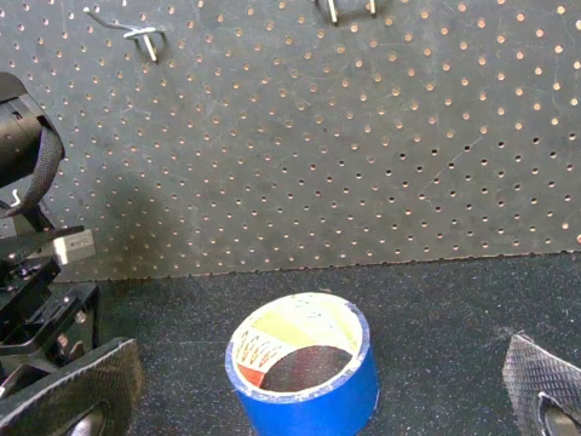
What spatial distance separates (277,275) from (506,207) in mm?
220

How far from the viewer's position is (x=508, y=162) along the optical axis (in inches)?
11.86

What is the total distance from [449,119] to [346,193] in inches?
4.12

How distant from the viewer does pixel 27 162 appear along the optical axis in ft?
0.85

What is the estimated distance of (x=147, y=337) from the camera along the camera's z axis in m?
0.37

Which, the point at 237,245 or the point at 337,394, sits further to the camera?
the point at 237,245

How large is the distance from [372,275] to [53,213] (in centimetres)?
34.3

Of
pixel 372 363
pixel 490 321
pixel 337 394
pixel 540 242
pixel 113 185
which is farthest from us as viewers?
pixel 113 185

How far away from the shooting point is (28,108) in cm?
25.7

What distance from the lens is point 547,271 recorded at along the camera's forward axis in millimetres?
311

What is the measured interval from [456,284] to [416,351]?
81 millimetres

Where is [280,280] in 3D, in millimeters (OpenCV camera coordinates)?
(-9, 61, 391)

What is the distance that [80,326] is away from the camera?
1.026 ft

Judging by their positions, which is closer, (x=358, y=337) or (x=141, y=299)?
(x=358, y=337)

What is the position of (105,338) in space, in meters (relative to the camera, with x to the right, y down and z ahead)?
(-0.169, 0.111, 0.378)

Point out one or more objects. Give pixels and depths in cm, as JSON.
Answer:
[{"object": "blue tape roll", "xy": [301, 356], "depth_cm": 29.9}]

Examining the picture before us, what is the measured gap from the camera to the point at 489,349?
26.3cm

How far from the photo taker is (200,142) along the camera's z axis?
14.36 inches
